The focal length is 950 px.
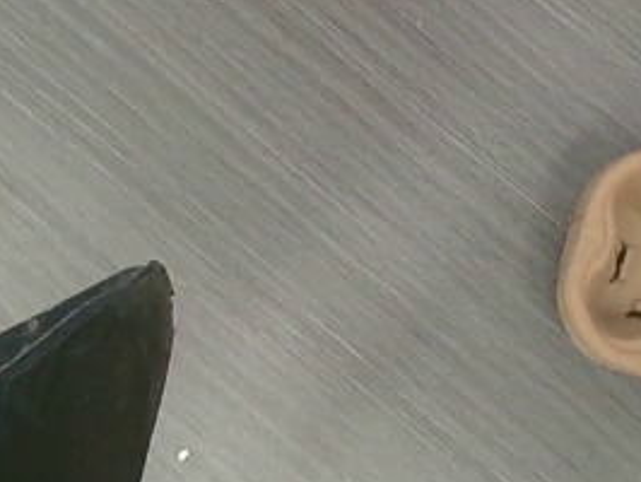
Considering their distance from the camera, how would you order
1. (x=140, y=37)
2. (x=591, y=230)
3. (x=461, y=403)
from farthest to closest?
1. (x=140, y=37)
2. (x=461, y=403)
3. (x=591, y=230)

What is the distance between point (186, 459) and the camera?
48.3 cm

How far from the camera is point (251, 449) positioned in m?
0.482

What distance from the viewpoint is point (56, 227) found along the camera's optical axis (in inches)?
19.71

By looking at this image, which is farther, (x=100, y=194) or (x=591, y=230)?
(x=100, y=194)

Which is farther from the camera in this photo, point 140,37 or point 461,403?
point 140,37

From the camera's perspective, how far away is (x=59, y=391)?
0.376 feet

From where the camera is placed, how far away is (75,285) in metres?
0.497

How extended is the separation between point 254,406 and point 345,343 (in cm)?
5.4

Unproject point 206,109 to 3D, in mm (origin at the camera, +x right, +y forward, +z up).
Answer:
(-59, 505, 69)

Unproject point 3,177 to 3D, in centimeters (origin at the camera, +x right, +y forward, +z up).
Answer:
(-15.9, 50.5, 3.3)

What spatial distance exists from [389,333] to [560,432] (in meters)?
0.101

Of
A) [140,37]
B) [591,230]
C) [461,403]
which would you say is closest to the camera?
[591,230]

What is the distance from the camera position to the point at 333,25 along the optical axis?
20.00 inches

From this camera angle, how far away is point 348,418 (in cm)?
48.1

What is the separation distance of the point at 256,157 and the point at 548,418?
0.201 meters

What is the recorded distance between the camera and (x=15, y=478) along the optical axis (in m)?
0.105

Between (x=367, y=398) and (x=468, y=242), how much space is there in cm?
9.5

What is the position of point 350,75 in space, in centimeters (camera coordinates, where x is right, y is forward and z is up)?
(1.7, 50.4, 8.8)

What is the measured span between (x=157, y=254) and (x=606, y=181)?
22.7cm

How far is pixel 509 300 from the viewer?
1.589 ft

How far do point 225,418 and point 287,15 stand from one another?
212 millimetres

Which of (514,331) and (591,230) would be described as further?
(514,331)
